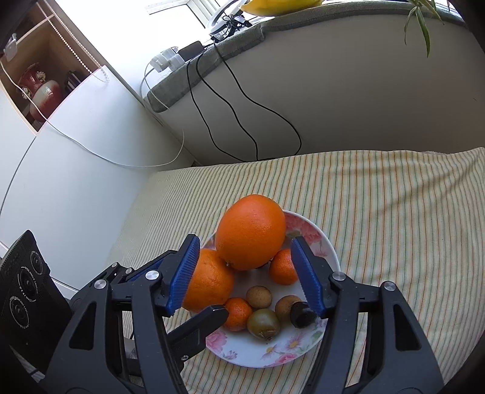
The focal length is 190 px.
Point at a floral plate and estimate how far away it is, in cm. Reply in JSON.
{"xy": [239, 348], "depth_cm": 13.8}
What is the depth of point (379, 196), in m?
0.172
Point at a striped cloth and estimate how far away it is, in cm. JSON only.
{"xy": [401, 216], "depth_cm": 14.6}
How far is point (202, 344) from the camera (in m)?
0.076
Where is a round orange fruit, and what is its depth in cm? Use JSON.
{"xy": [250, 235], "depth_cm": 14.7}
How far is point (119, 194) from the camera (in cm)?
46.5
